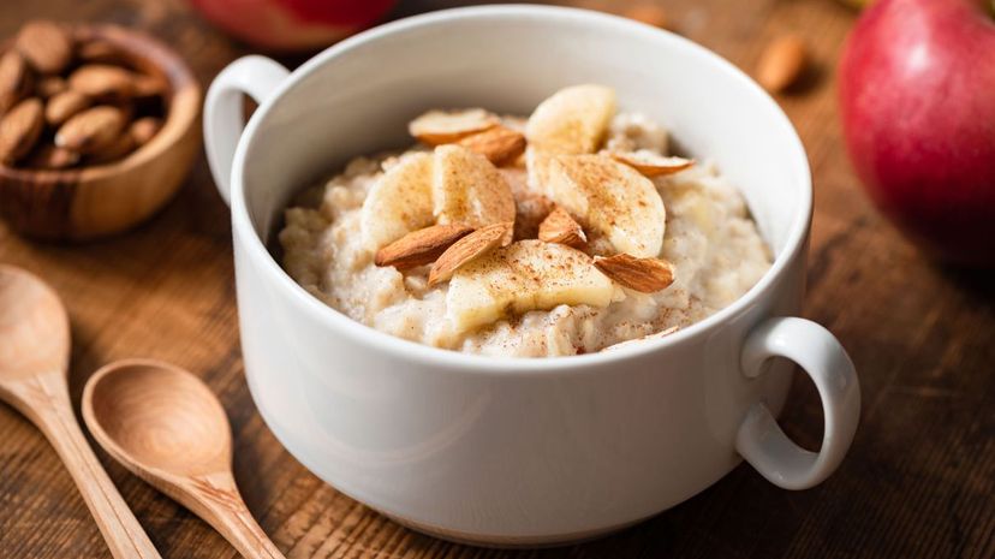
line length the porridge seen at (x=528, y=233) to the spoon bowl seen at (x=161, y=418) ... 0.091 metres.
viewer distance to the porridge ... 0.391 metres.
the banana slice seen at (x=524, y=284) z-depth ... 0.364 metres.
the bowl handle seen at (x=830, y=392) distance to camera ... 0.342 metres.
